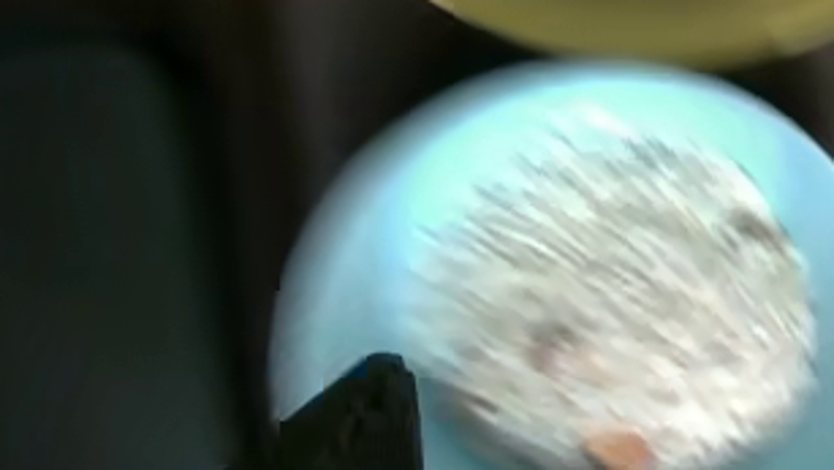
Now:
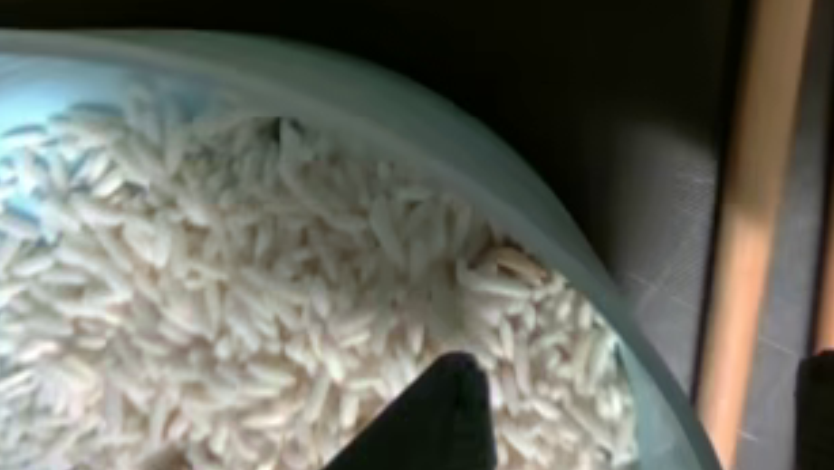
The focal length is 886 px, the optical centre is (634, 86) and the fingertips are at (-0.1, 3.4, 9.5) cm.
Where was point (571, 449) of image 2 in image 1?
[788, 344]
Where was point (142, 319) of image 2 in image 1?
[559, 247]
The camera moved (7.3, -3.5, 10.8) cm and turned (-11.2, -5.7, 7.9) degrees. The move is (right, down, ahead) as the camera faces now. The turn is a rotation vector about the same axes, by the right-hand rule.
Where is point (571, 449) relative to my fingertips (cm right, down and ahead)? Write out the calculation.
Same point in image 1: (788, 344)
Lens distortion: small
With the camera's turn undone = (788, 344) rotated by (11.2, 5.7, -7.9) degrees = (896, 139)
Shift in x = 896 − 571 = 325 px
Pixels from centre = 896 − 634 = 262 px
Depth = (focal length × move right − pixels from centre × move ahead) / shift = (886 × 7.3 − 262 × 10.8) / 325 = (6467.8 − 2829.6) / 325 = 3638.2 / 325 = 11.2 cm
Right of the camera = (x − centre x) × depth / focal length = (571 − 634) × 11.2 / 886 = -0.8 cm
Down from the camera = (y − centre y) × depth / focal length = (449 − 86) × 11.2 / 886 = 4.6 cm
From the fingertips = (right, down, depth) − fingertips = (-0.8, 4.6, 11.2) − (-0.1, 3.4, 9.5) = (-0.7, 1.2, 1.7) cm
Is that point where the fingertips would close? no
